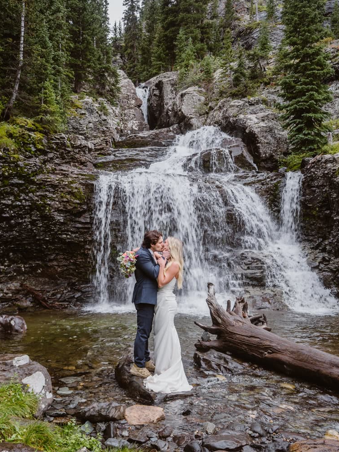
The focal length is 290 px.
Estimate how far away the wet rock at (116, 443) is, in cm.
345.7
